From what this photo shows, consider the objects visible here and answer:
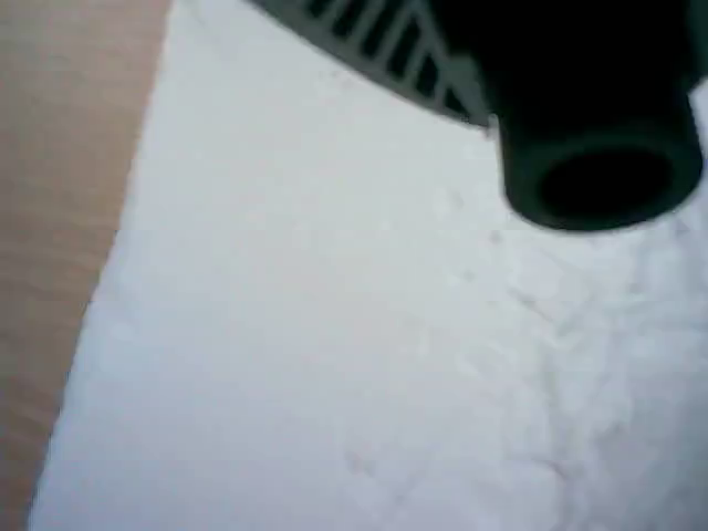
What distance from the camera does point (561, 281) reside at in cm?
22.1

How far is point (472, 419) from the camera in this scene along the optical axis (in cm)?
23.1

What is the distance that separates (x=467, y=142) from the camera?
207 mm

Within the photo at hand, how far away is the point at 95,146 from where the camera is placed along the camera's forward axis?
0.20m

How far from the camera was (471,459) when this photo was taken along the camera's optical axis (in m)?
0.23

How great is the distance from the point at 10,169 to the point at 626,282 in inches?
10.30

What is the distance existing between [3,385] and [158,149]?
0.12 meters

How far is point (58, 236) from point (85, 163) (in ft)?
0.10

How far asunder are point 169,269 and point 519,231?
0.15 m

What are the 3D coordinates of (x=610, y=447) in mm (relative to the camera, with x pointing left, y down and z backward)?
(-115, 86, -237)

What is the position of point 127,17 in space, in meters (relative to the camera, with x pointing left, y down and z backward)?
(0.092, -0.095, -0.192)

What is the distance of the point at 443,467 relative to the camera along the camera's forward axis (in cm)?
23.4

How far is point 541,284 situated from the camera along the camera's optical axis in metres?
0.22

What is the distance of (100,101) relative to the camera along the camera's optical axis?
19.6 cm

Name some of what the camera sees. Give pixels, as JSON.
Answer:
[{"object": "black sleeve", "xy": [599, 143]}]
